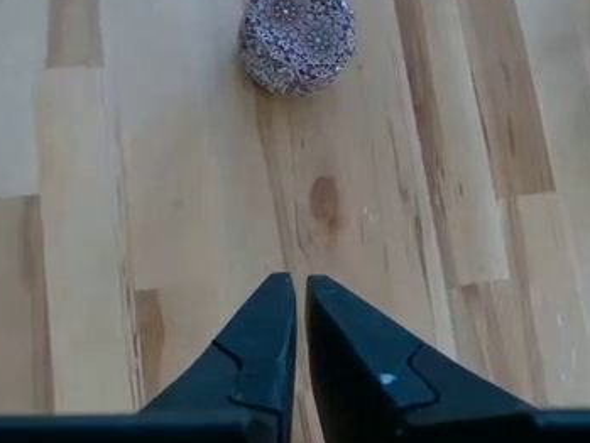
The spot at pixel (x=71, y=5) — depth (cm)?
29.9 cm
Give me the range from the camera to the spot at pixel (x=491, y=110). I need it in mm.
356 mm
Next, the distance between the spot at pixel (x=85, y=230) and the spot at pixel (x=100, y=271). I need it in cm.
2.3 cm
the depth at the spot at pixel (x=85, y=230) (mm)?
286 mm
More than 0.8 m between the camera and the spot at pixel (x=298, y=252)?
No
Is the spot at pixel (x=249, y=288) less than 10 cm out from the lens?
No
